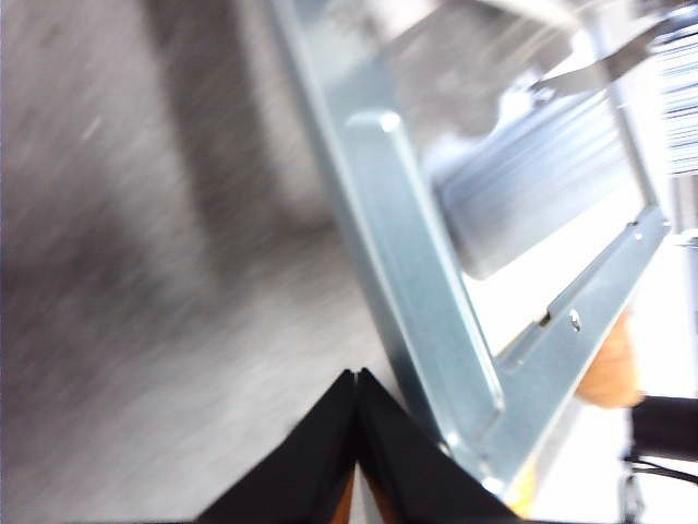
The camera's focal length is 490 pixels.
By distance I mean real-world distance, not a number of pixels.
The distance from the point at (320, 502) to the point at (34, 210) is 8.8 centimeters.
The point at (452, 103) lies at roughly 23.8 centimeters from the camera.
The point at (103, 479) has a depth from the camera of 11.8 centimeters.
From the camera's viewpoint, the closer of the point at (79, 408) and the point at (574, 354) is the point at (79, 408).
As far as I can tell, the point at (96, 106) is 12.2 centimeters from the camera.
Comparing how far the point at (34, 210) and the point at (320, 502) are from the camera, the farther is the point at (34, 210).
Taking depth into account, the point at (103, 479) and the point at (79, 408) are 1.8 centimeters apart.
